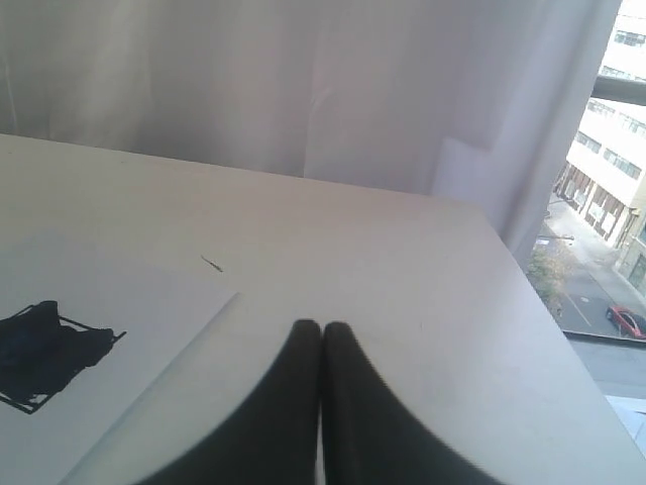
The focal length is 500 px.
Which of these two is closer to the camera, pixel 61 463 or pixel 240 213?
pixel 61 463

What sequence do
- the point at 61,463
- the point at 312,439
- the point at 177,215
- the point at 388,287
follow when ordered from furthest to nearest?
the point at 177,215 > the point at 388,287 > the point at 61,463 > the point at 312,439

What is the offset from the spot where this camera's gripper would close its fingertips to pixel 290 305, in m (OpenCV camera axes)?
(-0.028, 0.044, 0.328)

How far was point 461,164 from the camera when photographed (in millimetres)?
789

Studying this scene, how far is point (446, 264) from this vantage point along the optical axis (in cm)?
55.8

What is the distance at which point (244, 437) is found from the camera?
0.211 feet

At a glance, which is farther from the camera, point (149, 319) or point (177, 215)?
point (177, 215)

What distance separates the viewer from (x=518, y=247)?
83.5 cm

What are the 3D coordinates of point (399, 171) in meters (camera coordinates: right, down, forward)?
(0.124, -0.081, 0.794)

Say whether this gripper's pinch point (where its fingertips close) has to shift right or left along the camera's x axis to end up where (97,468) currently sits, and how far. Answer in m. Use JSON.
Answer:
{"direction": "left", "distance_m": 0.126}

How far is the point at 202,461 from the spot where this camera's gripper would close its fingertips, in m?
0.063

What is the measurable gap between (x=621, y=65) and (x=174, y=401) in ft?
3.858

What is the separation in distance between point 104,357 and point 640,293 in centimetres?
185.8

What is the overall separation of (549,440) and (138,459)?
0.895 feet

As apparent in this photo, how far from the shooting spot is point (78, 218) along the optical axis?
21.02 inches

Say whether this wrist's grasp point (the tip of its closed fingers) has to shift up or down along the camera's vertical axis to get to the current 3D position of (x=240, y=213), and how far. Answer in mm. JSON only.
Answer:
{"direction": "up", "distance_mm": 42}

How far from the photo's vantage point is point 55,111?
0.770m

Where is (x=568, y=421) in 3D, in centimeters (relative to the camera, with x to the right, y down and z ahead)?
(18.2, 14.8, 37.1)

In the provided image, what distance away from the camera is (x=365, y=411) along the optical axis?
2.83 inches

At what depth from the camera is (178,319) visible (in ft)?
1.346

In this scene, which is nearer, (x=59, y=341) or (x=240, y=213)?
(x=59, y=341)

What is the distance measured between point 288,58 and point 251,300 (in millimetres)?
402

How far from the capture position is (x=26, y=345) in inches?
14.29

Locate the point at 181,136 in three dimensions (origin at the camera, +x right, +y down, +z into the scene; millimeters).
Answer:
(-219, -132, 779)

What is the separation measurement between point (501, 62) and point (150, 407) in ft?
2.070

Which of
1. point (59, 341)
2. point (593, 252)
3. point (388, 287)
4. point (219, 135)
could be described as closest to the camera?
point (59, 341)

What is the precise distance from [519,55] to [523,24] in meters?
0.040
